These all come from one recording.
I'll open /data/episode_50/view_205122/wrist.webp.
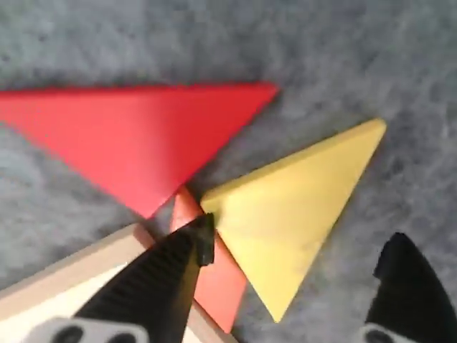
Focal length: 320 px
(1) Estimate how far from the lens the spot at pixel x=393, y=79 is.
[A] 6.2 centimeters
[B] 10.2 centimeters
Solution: [B] 10.2 centimeters
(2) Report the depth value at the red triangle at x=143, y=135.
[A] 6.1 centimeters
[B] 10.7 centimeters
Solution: [B] 10.7 centimeters
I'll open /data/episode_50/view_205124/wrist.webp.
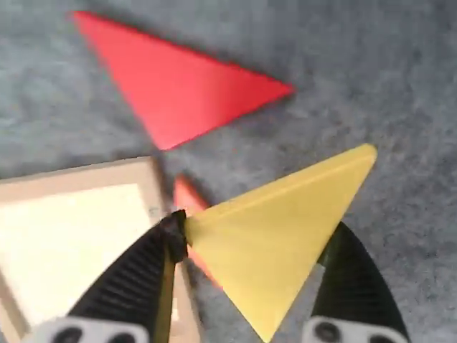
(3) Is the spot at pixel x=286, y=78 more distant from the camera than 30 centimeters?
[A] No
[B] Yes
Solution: [A] No
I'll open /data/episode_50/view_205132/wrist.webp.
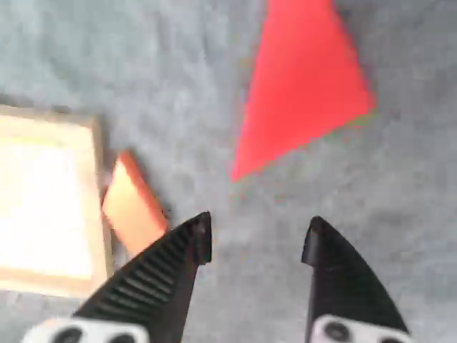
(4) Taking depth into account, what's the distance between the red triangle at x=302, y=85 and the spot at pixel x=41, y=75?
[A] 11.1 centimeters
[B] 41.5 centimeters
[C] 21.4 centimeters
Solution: [A] 11.1 centimeters
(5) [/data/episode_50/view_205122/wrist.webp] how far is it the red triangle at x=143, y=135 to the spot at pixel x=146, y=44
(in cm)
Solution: 2.9 centimeters
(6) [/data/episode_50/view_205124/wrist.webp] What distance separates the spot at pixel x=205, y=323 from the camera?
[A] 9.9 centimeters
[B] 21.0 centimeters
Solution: [B] 21.0 centimeters
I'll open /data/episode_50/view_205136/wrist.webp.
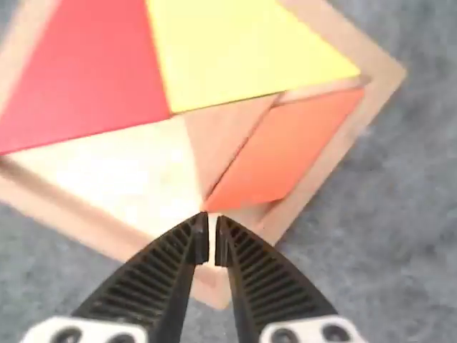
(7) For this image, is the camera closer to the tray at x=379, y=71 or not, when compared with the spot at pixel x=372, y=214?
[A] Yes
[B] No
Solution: [A] Yes
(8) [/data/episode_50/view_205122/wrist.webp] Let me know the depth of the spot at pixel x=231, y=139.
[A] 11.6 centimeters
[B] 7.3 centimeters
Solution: [A] 11.6 centimeters
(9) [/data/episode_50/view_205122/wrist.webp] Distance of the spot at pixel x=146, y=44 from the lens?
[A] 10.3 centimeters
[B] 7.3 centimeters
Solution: [A] 10.3 centimeters
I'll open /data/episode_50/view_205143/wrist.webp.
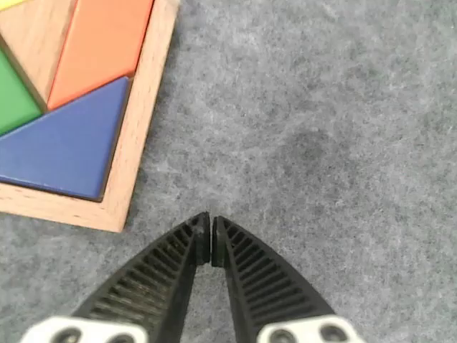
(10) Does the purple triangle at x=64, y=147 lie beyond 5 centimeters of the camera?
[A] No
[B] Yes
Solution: [B] Yes
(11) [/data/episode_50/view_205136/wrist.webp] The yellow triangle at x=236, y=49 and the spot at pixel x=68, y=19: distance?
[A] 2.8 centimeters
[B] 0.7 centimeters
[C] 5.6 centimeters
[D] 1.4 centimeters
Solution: [C] 5.6 centimeters
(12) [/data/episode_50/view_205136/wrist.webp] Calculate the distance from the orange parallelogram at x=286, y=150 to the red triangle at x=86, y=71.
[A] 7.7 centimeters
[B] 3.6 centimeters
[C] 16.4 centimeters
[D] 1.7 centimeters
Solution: [A] 7.7 centimeters
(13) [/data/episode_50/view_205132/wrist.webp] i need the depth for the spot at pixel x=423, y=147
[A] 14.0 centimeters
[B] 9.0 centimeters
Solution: [A] 14.0 centimeters
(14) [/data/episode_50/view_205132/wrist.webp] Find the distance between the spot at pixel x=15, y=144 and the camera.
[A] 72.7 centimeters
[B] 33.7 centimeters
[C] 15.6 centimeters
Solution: [C] 15.6 centimeters
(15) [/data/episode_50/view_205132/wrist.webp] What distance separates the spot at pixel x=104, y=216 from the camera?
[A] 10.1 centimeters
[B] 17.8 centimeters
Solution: [B] 17.8 centimeters
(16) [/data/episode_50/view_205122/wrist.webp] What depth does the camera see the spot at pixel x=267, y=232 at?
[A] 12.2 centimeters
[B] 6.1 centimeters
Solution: [A] 12.2 centimeters
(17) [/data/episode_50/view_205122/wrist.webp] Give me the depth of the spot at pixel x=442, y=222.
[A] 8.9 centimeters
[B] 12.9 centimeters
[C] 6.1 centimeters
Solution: [B] 12.9 centimeters
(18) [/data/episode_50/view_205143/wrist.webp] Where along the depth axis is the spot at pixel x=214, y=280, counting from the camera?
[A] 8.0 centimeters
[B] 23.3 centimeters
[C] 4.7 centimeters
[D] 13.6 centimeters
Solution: [D] 13.6 centimeters
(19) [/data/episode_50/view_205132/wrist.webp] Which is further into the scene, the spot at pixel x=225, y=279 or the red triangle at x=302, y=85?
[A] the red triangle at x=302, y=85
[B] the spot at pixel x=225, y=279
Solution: [B] the spot at pixel x=225, y=279
